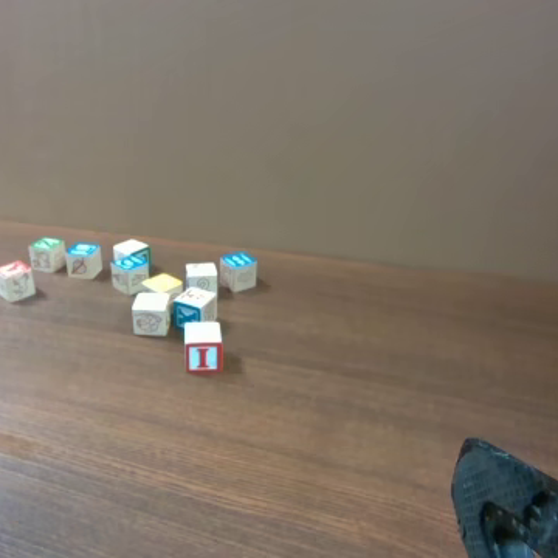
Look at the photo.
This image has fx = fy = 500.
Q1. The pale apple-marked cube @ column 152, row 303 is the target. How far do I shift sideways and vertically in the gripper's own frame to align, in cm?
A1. 6cm to the left, then 14cm down

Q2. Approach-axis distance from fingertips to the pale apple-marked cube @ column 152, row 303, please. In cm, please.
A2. Approximately 33cm

